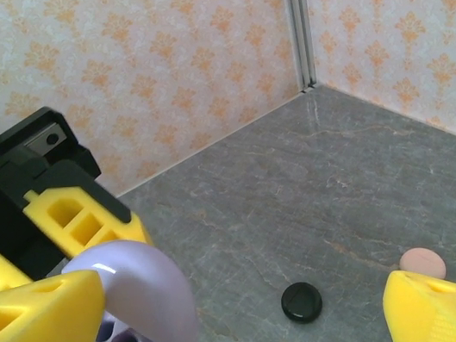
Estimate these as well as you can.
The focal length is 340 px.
How far does the arm still need to advance before the fingertips are even with the black puck? In centimetres, please. Just the number.
21.9
Aligning with the black puck. Lateral correction? Vertical correction? In centimetres, please. Just the number. Use signs: + is right and up.
[7.0, -25.4]
Would the jaws have to travel up or down in the wrist-cam image to be aimed directly at the round lilac case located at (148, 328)?
down
